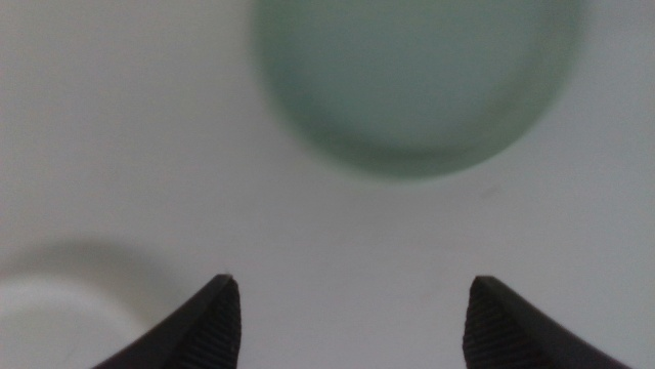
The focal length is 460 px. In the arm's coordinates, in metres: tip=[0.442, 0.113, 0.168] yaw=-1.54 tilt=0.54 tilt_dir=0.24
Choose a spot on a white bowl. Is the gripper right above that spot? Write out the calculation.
White bowl: pixel (42, 318)
Where the gripper would land: (371, 283)
Offset right in the picture ≈ -0.200 m
Offset up in the picture ≈ -0.022 m
Picture right, in the arm's axes = (cos(yaw), sin(yaw)) = (cos(-1.54), sin(-1.54)) = (0.031, -1.000)
Picture up, in the arm's axes = (-sin(yaw), cos(yaw)) = (1.000, 0.031)
Move = offset right × picture right + offset up × picture up = -0.200 × (0.031, -1.000) + (-0.022) × (1.000, 0.031) = (-0.028, 0.199) m
Target = tip + move = (0.442, 0.113) + (-0.028, 0.199) = (0.414, 0.312) m
Length of the move = √((-0.028)² + 0.199²) = 0.201 m
Lined up (within 0.02 m)? 0.201 ≥ 0.02, so no
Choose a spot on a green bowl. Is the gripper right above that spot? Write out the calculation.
Green bowl: pixel (420, 83)
Where the gripper would land: (371, 283)
Offset right in the picture ≈ 0.031 m
Offset up in the picture ≈ 0.121 m
Picture right, in the arm's axes = (cos(yaw), sin(yaw)) = (cos(-1.54), sin(-1.54)) = (0.031, -1.000)
Picture up, in the arm's axes = (-sin(yaw), cos(yaw)) = (1.000, 0.031)
Move = offset right × picture right + offset up × picture up = 0.031 × (0.031, -1.000) + 0.121 × (1.000, 0.031) = (0.122, -0.027) m
Target = tip + move = (0.442, 0.113) + (0.122, -0.027) = (0.564, 0.086) m
Length of the move = √(0.122² + (-0.027)²) = 0.125 m
Lined up (within 0.02 m)? 0.125 ≥ 0.02, so no
